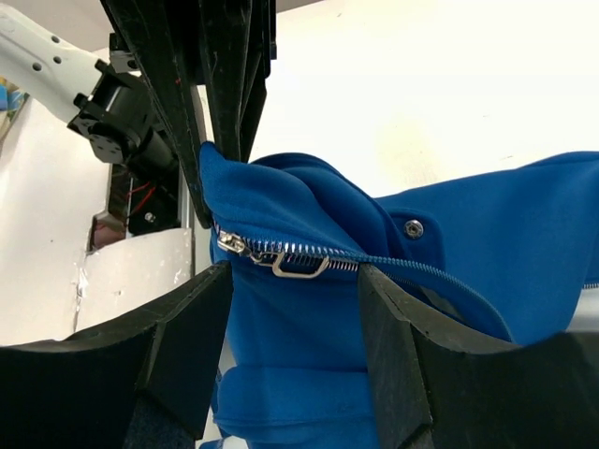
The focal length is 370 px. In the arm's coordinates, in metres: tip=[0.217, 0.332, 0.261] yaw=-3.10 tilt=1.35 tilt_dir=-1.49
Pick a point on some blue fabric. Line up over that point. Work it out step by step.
Blue fabric: at (512, 233)
Going straight down, the gripper lands at: (293, 268)
Offset right in the image ~ 0.164 m
Offset up in the image ~ 0.098 m
Image right, in the arm's axes = (cos(yaw), sin(yaw)) = (cos(-3.10), sin(-3.10)) = (-0.999, -0.042)
Image up, in the arm's axes = (-sin(yaw), cos(yaw)) = (0.042, -0.999)
Move = offset right * image right + offset up * image up = 0.164 * (-0.999, -0.042) + 0.098 * (0.042, -0.999) = (-0.160, -0.105) m
Target = tip + move = (0.217, 0.332) + (-0.160, -0.105) = (0.057, 0.227) m
Length of the move = sqrt((-0.160)**2 + (-0.105)**2) = 0.191 m
Lined up before the move (within 0.02 m)? 0.191 >= 0.02, so no
